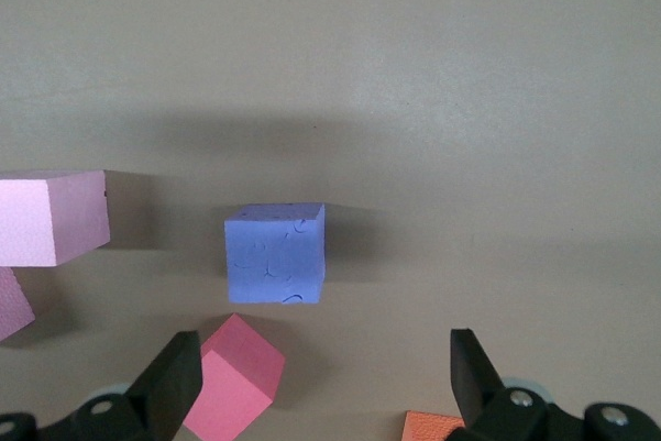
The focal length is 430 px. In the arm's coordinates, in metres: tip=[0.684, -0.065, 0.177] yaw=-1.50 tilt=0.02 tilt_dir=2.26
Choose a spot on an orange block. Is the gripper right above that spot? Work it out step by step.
Orange block: at (423, 428)
Going straight down, the gripper lands at: (343, 226)
Error right in the picture ≈ 0.064 m
Error up in the picture ≈ -0.168 m
Picture right, in the arm's axes = (cos(yaw), sin(yaw)) = (cos(-1.50), sin(-1.50)) = (0.071, -0.997)
Picture up, in the arm's axes = (-sin(yaw), cos(yaw)) = (0.997, 0.071)
Move = error right × picture right + error up × picture up = 0.064 × (0.071, -0.997) + (-0.168) × (0.997, 0.071) = (-0.163, -0.076) m
New position = tip + move = (0.684, -0.065) + (-0.163, -0.076) = (0.521, -0.141) m
Distance to move = √((-0.163)² + (-0.076)²) = 0.180 m
Lined up (within 0.02 m)? 0.180 ≥ 0.02, so no
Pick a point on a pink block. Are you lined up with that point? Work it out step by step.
Pink block: at (52, 210)
Going straight down, the gripper lands at: (343, 226)
Error right in the picture ≈ -0.190 m
Error up in the picture ≈ 0.029 m
Picture right, in the arm's axes = (cos(yaw), sin(yaw)) = (cos(-1.50), sin(-1.50)) = (0.071, -0.997)
Picture up, in the arm's axes = (-sin(yaw), cos(yaw)) = (0.997, 0.071)
Move = error right × picture right + error up × picture up = -0.190 × (0.071, -0.997) + 0.029 × (0.997, 0.071) = (0.015, 0.191) m
New position = tip + move = (0.684, -0.065) + (0.015, 0.191) = (0.699, 0.126) m
Distance to move = √(0.015² + 0.191²) = 0.192 m
Lined up (within 0.02 m)? 0.192 ≥ 0.02, so no
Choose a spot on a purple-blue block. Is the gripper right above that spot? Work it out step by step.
Purple-blue block: at (275, 241)
Going straight down, the gripper lands at: (343, 226)
Error right in the picture ≈ -0.044 m
Error up in the picture ≈ 0.005 m (measured parallel to the ground, though from here the point appears below the landing spot)
Picture right, in the arm's axes = (cos(yaw), sin(yaw)) = (cos(-1.50), sin(-1.50)) = (0.071, -0.997)
Picture up, in the arm's axes = (-sin(yaw), cos(yaw)) = (0.997, 0.071)
Move = error right × picture right + error up × picture up = -0.044 × (0.071, -0.997) + 0.005 × (0.997, 0.071) = (0.002, 0.044) m
New position = tip + move = (0.684, -0.065) + (0.002, 0.044) = (0.686, -0.021) m
Distance to move = √(0.002² + 0.044²) = 0.044 m
Lined up (within 0.02 m)? 0.044 ≥ 0.02, so no
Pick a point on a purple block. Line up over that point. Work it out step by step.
Purple block: at (23, 312)
Going straight down, the gripper lands at: (343, 226)
Error right in the picture ≈ -0.263 m
Error up in the picture ≈ -0.067 m
Picture right, in the arm's axes = (cos(yaw), sin(yaw)) = (cos(-1.50), sin(-1.50)) = (0.071, -0.997)
Picture up, in the arm's axes = (-sin(yaw), cos(yaw)) = (0.997, 0.071)
Move = error right × picture right + error up × picture up = -0.263 × (0.071, -0.997) + (-0.067) × (0.997, 0.071) = (-0.085, 0.257) m
New position = tip + move = (0.684, -0.065) + (-0.085, 0.257) = (0.599, 0.192) m
Distance to move = √((-0.085)² + 0.257²) = 0.271 m
Lined up to begin with (within 0.02 m)? 0.271 ≥ 0.02, so no
